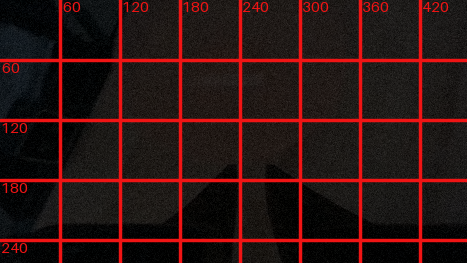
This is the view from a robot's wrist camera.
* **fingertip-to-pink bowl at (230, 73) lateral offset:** left: 0.5 in
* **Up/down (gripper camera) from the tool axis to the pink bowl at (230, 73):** up
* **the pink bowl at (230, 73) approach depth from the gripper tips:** 5.9 in
